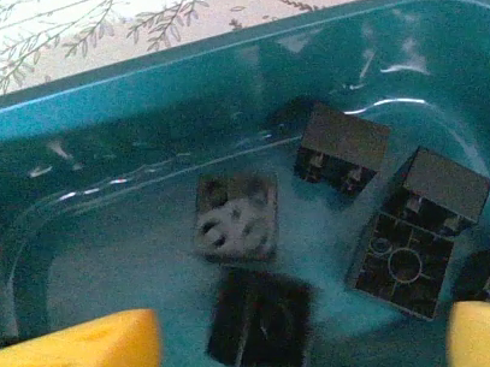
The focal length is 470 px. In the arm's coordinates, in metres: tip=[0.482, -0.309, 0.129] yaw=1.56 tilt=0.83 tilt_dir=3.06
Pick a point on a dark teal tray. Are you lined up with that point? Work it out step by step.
Dark teal tray: at (52, 193)
Where the gripper would land if it went straight down: (287, 334)
Error right in the picture ≈ -0.096 m
Error up in the picture ≈ 0.055 m
Picture right, in the arm's axes = (cos(yaw), sin(yaw)) = (cos(1.56), sin(1.56)) = (0.011, 1.000)
Picture up, in the arm's axes = (-sin(yaw), cos(yaw)) = (-1.000, 0.011)
Move = error right * picture right + error up * picture up = -0.096 * (0.011, 1.000) + 0.055 * (-1.000, 0.011) = (-0.056, -0.095) m
Goal = tip + move = (0.482, -0.309) + (-0.056, -0.095) = (0.426, -0.404) m
Length of the move = sqrt((-0.056)^2 + (-0.095)^2) = 0.110 m
Lined up (within 0.02 m)? 0.110 >= 0.02, so no
